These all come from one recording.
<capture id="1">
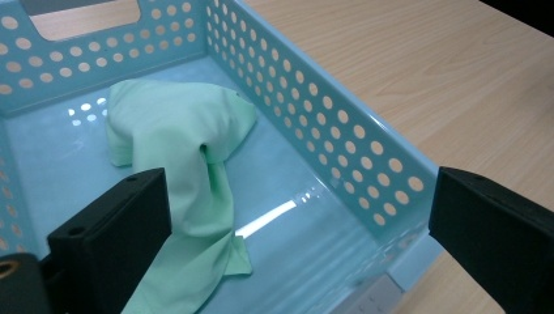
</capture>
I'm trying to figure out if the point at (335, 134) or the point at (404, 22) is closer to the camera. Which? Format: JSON {"answer": "point at (335, 134)"}
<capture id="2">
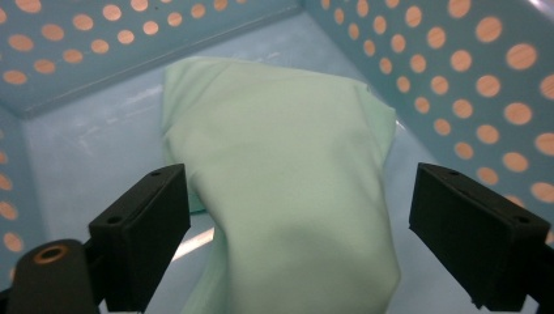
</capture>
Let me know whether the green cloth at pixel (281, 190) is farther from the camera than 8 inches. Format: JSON {"answer": false}
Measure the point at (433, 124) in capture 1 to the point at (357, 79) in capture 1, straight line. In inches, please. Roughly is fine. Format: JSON {"answer_in": 4}
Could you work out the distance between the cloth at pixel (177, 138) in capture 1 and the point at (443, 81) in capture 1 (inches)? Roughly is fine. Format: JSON {"answer_in": 13}
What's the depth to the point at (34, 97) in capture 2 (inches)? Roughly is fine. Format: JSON {"answer_in": 6}
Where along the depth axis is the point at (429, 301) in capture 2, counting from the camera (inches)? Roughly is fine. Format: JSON {"answer_in": 5}
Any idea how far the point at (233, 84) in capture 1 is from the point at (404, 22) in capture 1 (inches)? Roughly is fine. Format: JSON {"answer_in": 12}
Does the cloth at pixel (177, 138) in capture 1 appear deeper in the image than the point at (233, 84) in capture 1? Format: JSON {"answer": false}
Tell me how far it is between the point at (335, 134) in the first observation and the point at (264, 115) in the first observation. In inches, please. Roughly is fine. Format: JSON {"answer_in": 4}
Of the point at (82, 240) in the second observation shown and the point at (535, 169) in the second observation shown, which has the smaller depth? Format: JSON {"answer": "point at (535, 169) in the second observation shown"}
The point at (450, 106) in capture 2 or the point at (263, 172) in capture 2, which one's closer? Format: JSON {"answer": "point at (263, 172) in capture 2"}
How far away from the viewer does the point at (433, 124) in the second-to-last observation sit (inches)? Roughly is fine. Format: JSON {"answer_in": 12}
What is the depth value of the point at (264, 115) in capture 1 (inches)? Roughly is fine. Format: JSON {"answer_in": 11}
